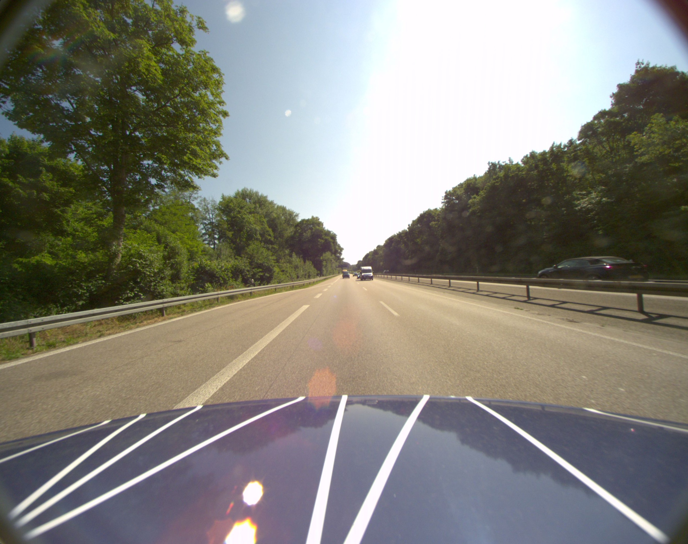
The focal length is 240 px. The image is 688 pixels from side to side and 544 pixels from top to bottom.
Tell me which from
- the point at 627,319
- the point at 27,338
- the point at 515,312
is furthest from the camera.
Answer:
the point at 515,312

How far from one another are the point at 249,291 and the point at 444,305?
12925 millimetres

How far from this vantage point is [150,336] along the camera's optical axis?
7058mm

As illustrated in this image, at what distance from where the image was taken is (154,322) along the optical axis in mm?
9139

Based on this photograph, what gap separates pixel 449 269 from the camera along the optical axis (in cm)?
5344

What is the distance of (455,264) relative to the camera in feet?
170

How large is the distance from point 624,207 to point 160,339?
109ft

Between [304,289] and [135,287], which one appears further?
[304,289]

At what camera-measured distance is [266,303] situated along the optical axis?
14.4m

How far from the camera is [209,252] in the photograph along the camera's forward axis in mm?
36416

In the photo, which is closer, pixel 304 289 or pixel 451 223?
pixel 304 289

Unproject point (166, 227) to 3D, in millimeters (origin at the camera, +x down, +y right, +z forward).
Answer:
(-6298, -24029, 32461)

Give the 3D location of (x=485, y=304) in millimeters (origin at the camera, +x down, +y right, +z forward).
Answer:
(1359, 6537, 11248)

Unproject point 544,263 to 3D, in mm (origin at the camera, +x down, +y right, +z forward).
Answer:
(-1235, 22877, 27712)

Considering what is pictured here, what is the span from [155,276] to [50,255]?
38.6 ft

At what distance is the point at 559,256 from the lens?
2532 cm

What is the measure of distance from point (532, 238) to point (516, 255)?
3.67 m

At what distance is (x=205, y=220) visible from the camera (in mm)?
51461

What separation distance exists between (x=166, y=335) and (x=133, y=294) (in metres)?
4.21

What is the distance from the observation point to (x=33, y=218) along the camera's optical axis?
1491 centimetres

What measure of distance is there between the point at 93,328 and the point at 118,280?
212 centimetres

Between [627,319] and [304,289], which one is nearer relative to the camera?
[627,319]

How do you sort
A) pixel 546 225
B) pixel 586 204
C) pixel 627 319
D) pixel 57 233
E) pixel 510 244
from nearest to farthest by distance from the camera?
pixel 627 319, pixel 57 233, pixel 586 204, pixel 546 225, pixel 510 244
